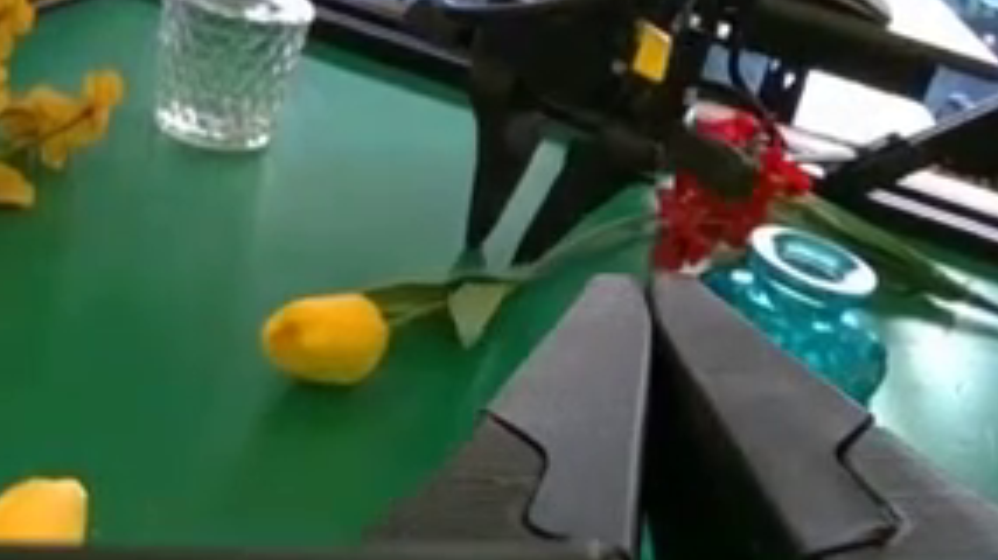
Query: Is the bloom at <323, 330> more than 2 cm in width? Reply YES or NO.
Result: YES
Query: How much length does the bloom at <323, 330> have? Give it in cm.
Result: 4.2 cm
